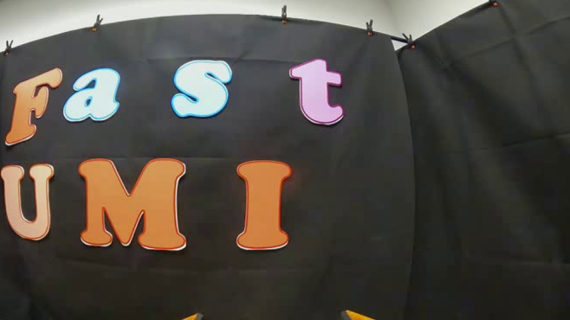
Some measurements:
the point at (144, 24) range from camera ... 853 millimeters
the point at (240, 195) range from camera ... 819 millimeters
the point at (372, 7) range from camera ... 1653 millimeters
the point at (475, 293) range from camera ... 573 millimeters
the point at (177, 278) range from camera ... 729 millimeters
